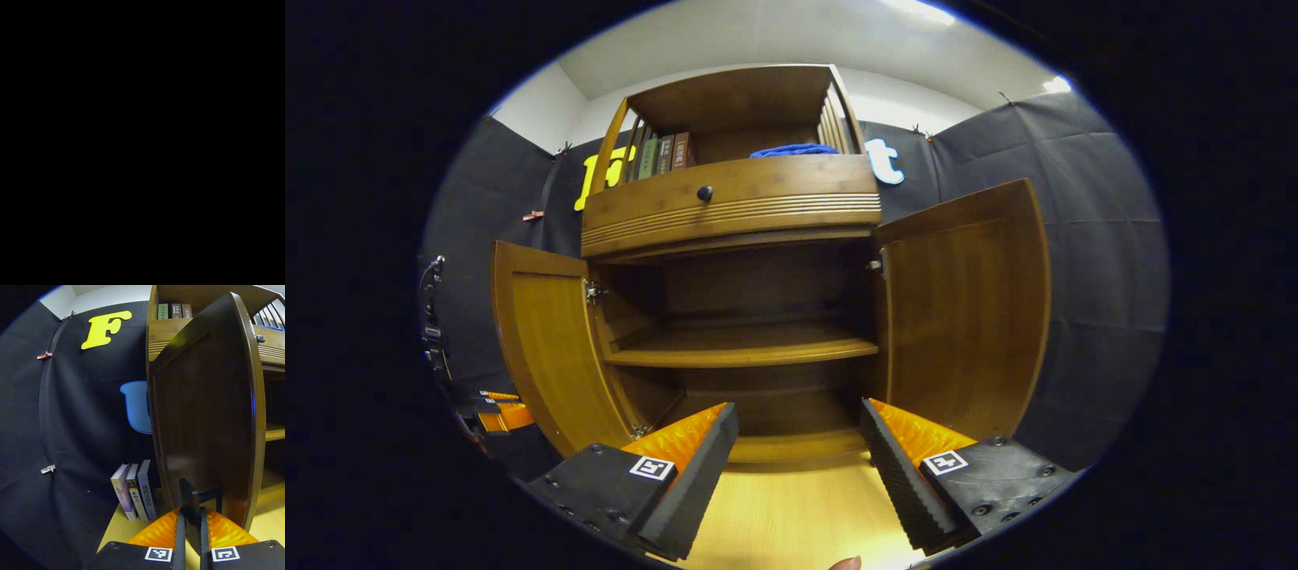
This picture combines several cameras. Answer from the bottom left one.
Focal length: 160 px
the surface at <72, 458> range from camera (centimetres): 82.4
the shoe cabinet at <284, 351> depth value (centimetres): 23.7
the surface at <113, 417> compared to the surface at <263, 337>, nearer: surface at <263, 337>
